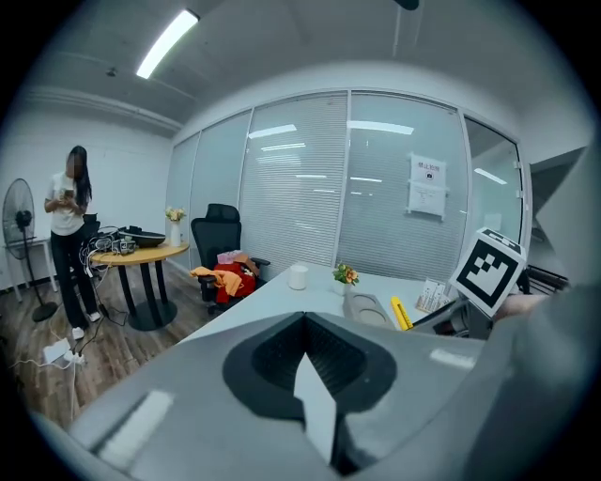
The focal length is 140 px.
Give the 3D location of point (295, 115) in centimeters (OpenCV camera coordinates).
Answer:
(-8.3, -125.5, 111.7)

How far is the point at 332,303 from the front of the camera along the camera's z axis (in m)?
0.54

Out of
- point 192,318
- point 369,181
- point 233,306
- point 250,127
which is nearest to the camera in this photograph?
point 233,306

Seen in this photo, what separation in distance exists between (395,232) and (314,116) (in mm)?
1262

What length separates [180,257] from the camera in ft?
6.75

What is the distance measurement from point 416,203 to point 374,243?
18.29 inches

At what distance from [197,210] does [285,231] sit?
1416 mm

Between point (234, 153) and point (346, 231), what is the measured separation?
4.969 ft

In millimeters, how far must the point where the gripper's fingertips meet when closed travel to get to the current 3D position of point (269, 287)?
564

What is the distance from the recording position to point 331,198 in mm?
1121

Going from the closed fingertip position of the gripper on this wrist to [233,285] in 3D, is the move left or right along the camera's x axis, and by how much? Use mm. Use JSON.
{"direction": "left", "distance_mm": 517}

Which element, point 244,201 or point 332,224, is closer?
point 332,224

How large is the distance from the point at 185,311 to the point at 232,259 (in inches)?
34.18

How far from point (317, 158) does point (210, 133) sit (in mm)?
1685

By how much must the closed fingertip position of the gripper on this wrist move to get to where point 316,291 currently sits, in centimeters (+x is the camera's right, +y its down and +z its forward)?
(5.3, 17.5, 52.2)

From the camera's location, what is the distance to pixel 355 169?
1.03m

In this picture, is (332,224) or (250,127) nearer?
(332,224)

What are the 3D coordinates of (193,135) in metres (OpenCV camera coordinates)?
(-1.778, -1.730, 1.624)

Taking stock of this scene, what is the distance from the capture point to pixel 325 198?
1139mm

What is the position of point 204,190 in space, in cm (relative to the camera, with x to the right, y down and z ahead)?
(-133.2, -69.9, 160.9)

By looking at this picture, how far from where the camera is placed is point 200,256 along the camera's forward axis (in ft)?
3.51

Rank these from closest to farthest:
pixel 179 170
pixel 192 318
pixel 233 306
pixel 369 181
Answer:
pixel 233 306, pixel 369 181, pixel 192 318, pixel 179 170

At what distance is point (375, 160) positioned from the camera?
0.97 metres

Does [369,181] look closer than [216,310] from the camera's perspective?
Yes

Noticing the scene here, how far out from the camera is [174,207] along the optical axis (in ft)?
6.31

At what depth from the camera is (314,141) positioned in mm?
1102

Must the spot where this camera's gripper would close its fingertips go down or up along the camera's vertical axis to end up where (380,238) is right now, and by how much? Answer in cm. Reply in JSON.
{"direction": "up", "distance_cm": 8.7}
